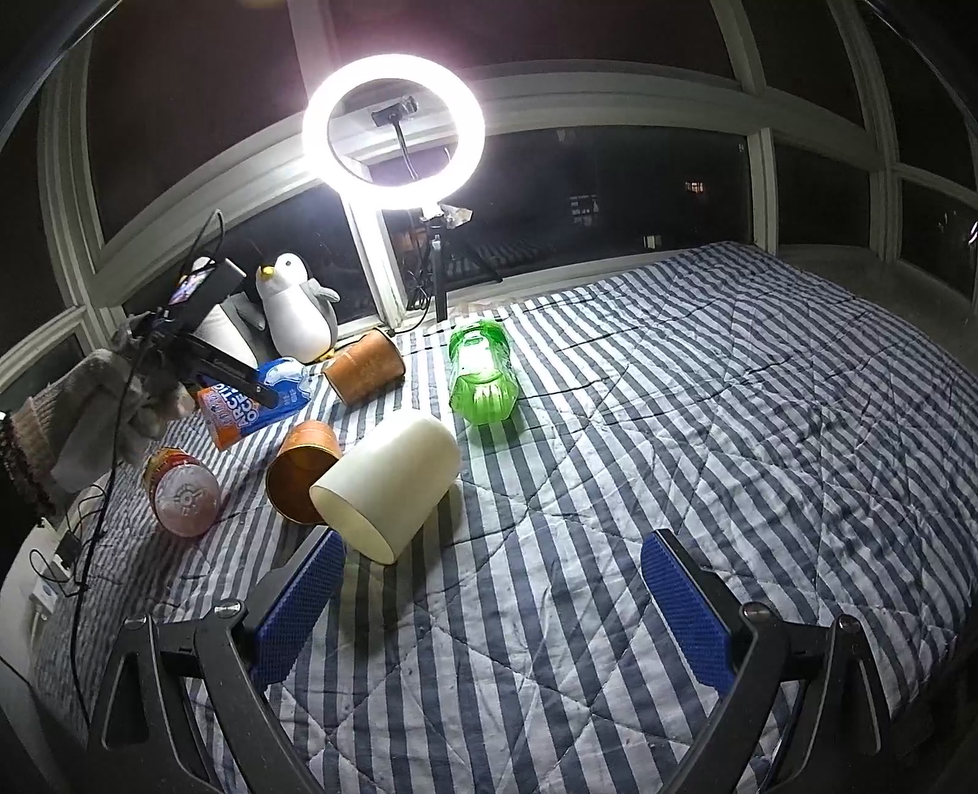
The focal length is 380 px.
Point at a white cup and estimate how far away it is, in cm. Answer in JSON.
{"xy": [378, 495], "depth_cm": 22.3}
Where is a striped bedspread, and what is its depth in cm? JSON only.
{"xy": [718, 395], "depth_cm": 31.4}
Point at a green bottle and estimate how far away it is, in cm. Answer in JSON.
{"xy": [480, 376], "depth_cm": 33.0}
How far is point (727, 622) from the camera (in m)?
0.06
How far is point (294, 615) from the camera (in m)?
0.08
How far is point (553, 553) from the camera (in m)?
0.23
